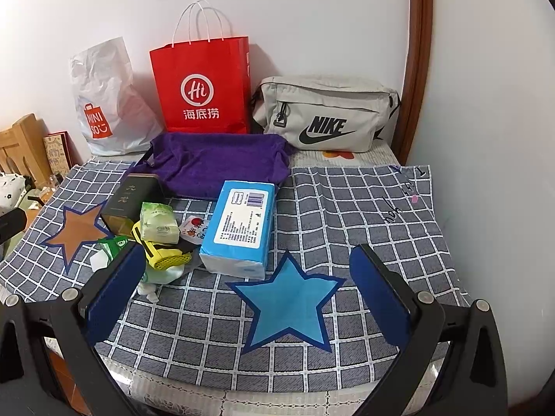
If the robot shifts sideways to the camera's left, does it go toward or away from the purple towel located at [192, 165]? Toward.
If this image were split down the middle into two tiles, which tile would hold the part of the purple towel located at [192, 165], left or right? Left.
